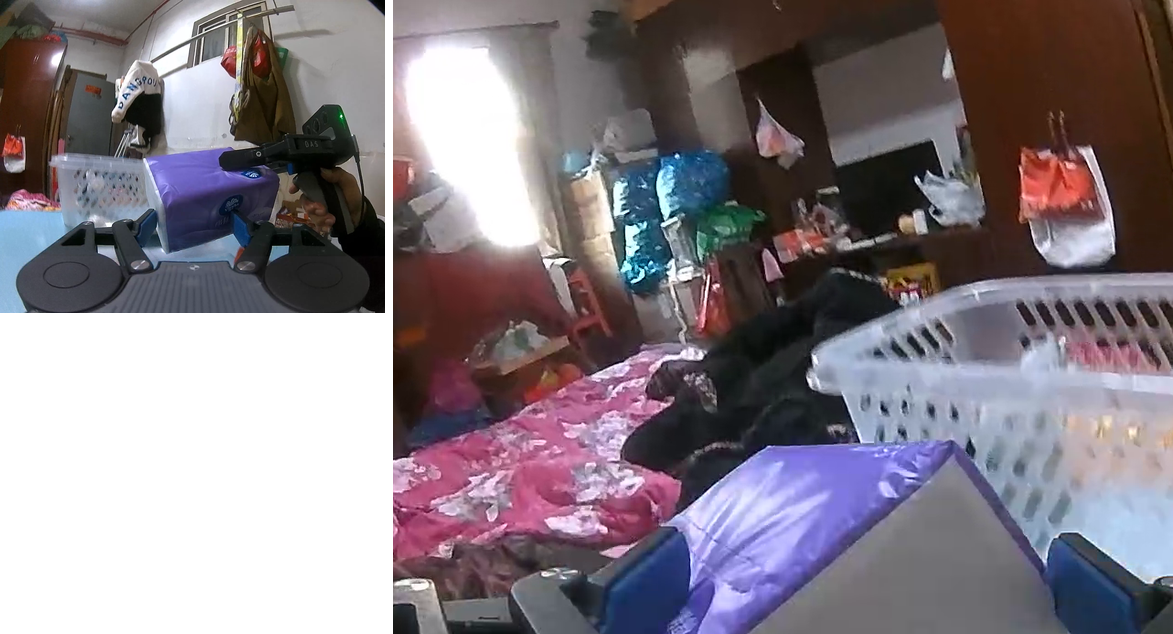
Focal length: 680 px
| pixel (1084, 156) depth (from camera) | 2.20 metres. |
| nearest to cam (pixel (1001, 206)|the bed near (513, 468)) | The bed near (513, 468). |
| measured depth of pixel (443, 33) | 3.21 metres. |
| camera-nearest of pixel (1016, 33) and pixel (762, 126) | Pixel (1016, 33). |
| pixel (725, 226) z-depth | 3.23 metres. |
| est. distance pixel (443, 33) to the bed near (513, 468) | 2.90 metres. |
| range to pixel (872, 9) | 2.66 metres. |
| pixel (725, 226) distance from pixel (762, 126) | 0.55 metres. |
